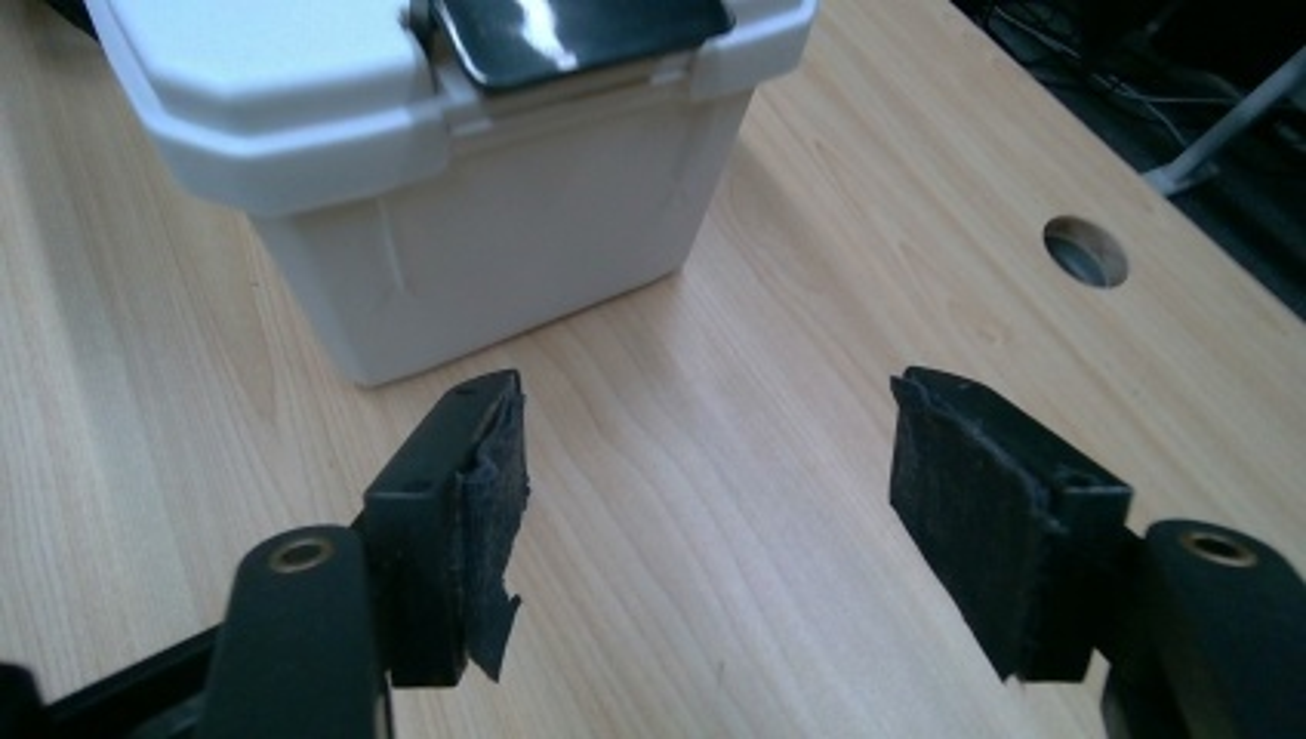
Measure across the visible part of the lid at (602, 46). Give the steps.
Physical size ~ 5.3 cm
Endpoints: (454, 46), (700, 46)
Apparent size = 700 - 454 = 246 px
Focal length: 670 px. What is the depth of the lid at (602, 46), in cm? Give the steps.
Depth = focal length * physical size / apparent size = 670 * 5.3 / 246 = 14.4 cm
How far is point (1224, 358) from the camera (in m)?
0.341
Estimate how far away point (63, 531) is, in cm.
21.7
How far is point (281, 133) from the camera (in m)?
0.139
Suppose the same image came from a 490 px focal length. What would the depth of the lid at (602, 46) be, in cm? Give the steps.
Depth = focal length * physical size / apparent size = 490 * 5.3 / 246 = 10.6 cm
